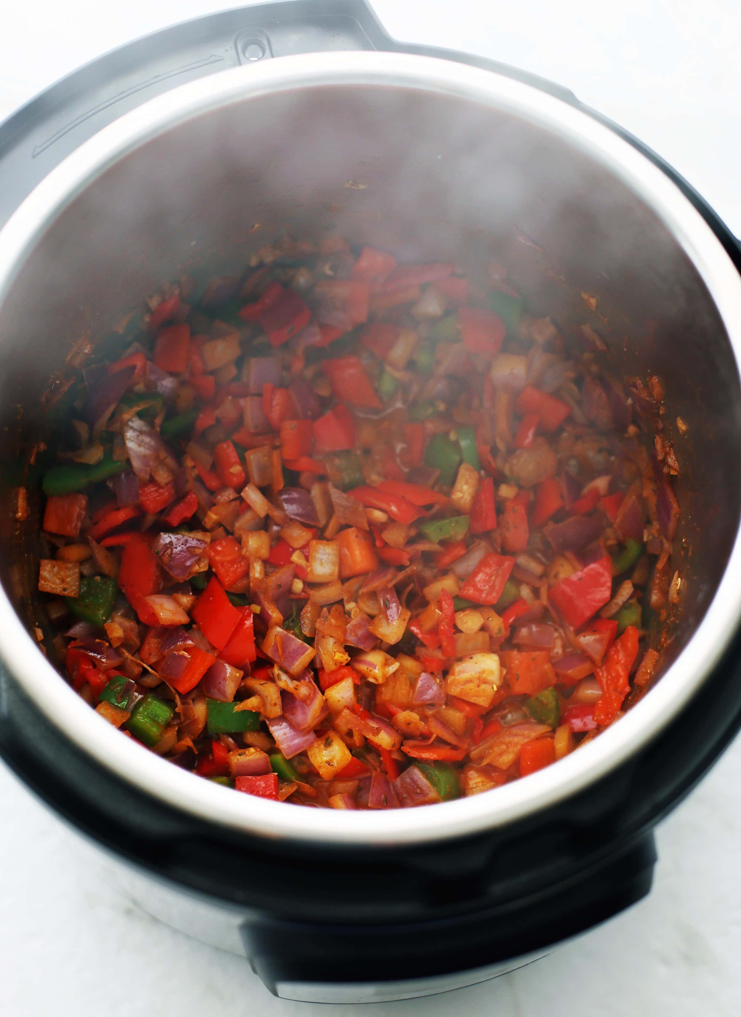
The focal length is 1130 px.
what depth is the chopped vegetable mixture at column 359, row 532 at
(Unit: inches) 15.4 in
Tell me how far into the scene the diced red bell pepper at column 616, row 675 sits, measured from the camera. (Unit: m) 0.361 m
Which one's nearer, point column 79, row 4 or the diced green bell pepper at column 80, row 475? the diced green bell pepper at column 80, row 475
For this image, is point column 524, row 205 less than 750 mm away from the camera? yes
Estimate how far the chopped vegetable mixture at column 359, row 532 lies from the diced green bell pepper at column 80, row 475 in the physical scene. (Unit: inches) 3.8 in
